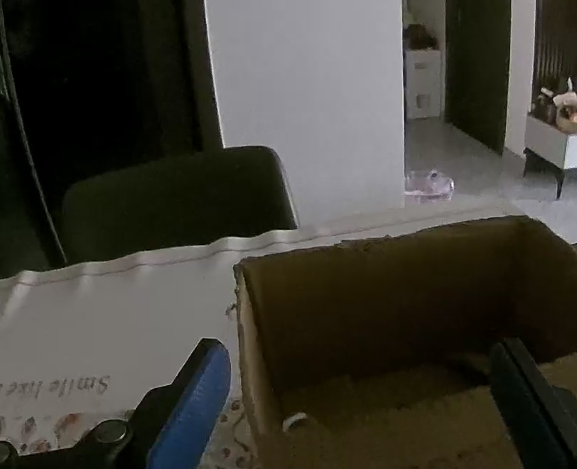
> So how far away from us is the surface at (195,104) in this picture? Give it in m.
1.306 m
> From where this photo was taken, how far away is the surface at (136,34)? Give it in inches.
50.8 in
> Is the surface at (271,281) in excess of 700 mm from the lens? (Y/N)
N
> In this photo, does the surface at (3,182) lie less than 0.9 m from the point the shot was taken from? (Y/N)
N
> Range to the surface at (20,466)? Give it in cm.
7.3 cm
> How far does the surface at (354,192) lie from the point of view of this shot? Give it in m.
1.495 m
